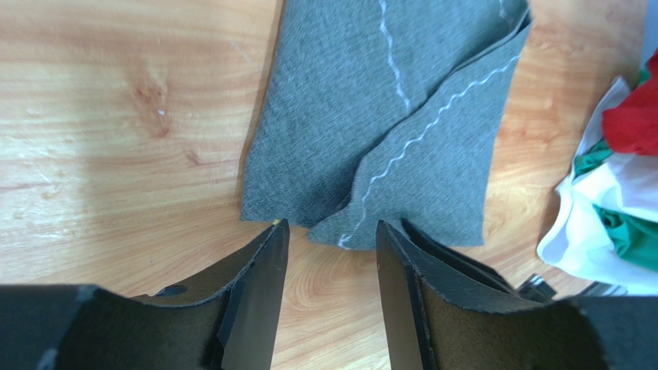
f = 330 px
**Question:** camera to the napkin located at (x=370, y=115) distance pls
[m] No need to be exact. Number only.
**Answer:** 0.23

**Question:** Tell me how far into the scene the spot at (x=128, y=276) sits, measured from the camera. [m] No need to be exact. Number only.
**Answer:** 0.16

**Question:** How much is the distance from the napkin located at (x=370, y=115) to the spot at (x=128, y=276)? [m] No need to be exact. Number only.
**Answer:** 0.17

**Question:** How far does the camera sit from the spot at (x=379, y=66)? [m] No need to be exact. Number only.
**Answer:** 0.23

